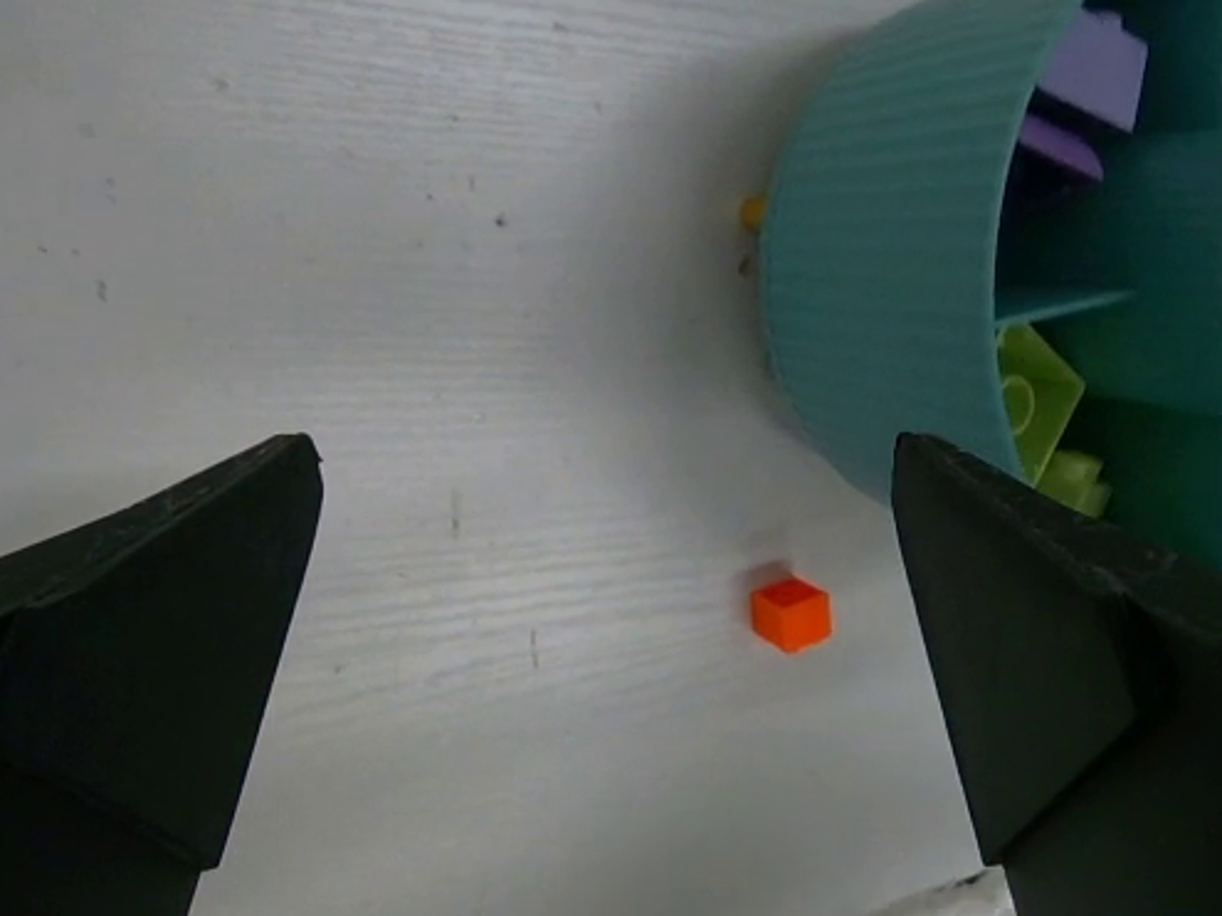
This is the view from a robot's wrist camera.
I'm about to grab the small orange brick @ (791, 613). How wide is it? About 2.2 centimetres
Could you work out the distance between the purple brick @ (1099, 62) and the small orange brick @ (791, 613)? About 15.5 centimetres
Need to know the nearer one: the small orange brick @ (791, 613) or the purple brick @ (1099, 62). The purple brick
